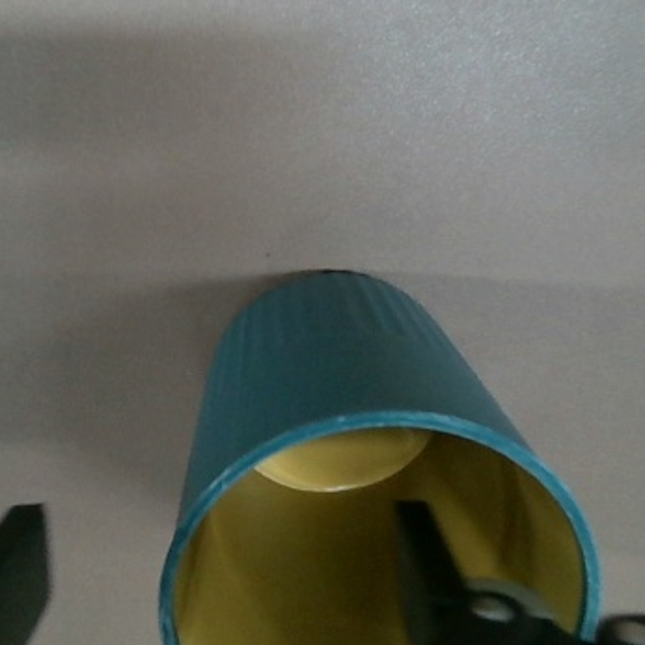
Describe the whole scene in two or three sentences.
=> A teal-blue cup with a yellow interior lies on a plain greyish surface, its open end facing the camera. Dark gripper parts show at the lower edges, with one finger reaching in front of or into the cup's opening. Soft shadows fall across the surface around the cup.
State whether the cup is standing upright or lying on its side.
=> Lying on its side
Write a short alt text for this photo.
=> A robot gripper at the mouth of a teal cup with a yellow inside on a plain grey surface.
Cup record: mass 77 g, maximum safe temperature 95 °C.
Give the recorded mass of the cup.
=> 77 g
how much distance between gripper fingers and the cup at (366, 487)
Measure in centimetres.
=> roughly 7.5 centimeters
